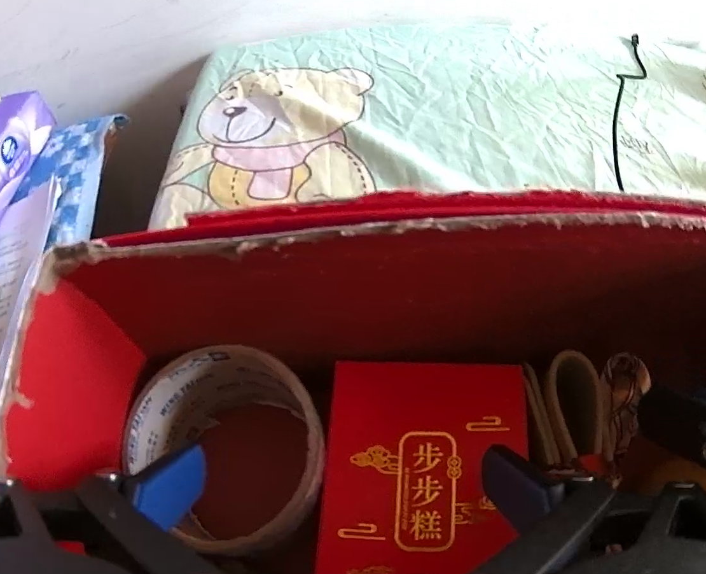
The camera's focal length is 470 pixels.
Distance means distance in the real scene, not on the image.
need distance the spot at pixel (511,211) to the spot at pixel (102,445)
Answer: 16.3 cm
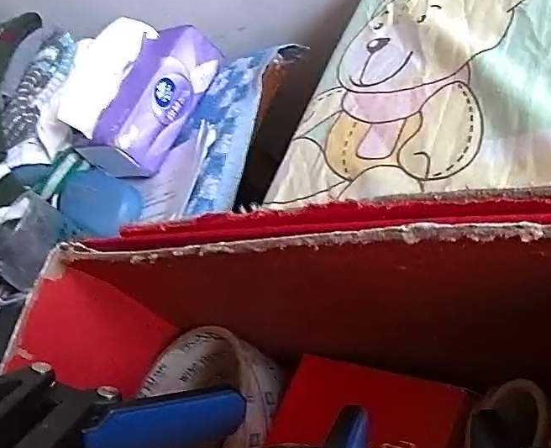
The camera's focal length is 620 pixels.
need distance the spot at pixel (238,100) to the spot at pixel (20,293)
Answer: 29.0 cm
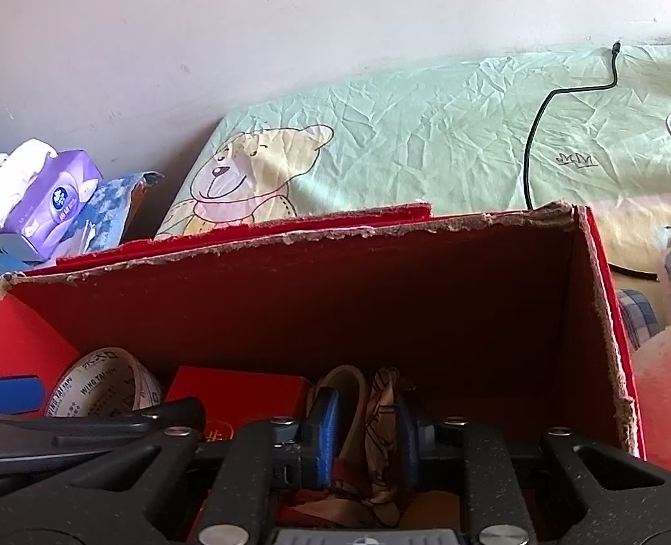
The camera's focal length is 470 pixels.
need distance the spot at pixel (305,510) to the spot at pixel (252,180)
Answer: 34.4 cm
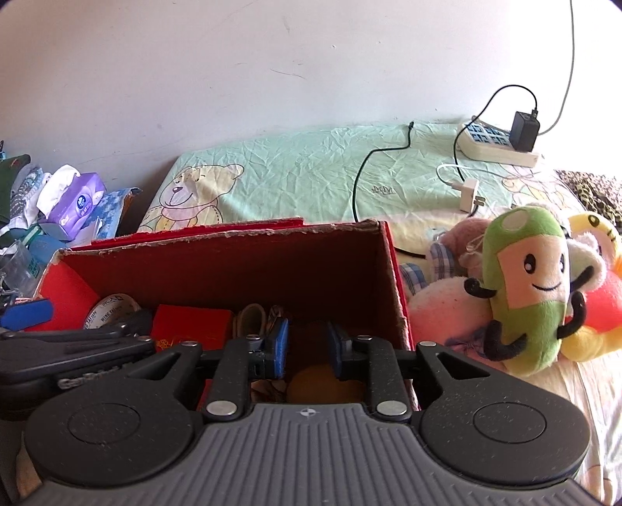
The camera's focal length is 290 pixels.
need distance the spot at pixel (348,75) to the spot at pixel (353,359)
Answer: 54.1 cm
